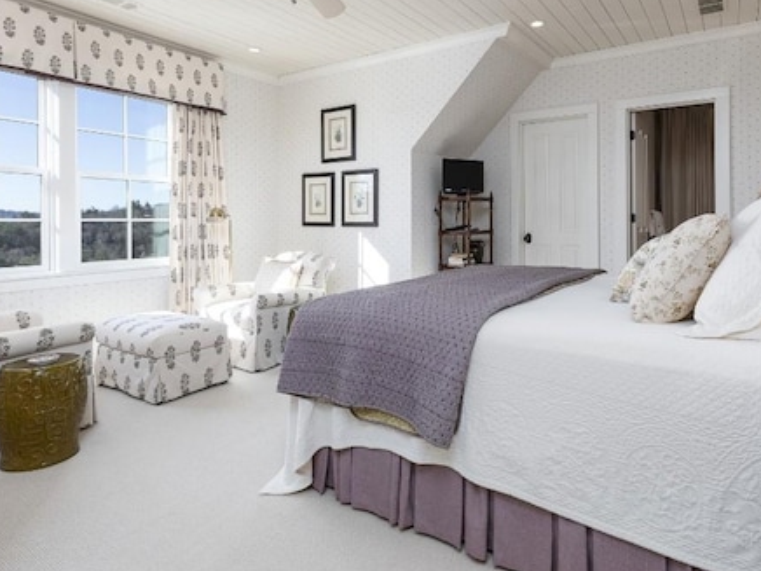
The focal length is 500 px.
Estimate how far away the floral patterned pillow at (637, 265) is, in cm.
202.7
